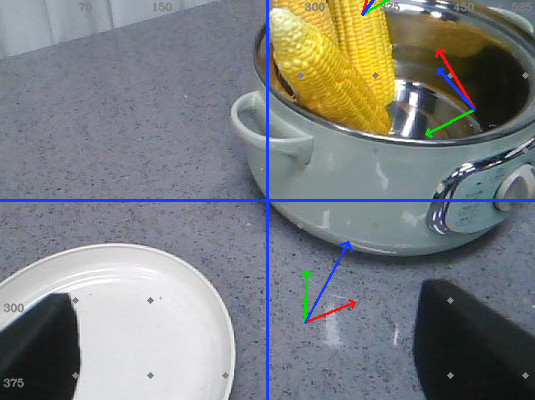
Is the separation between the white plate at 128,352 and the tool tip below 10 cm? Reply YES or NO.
NO

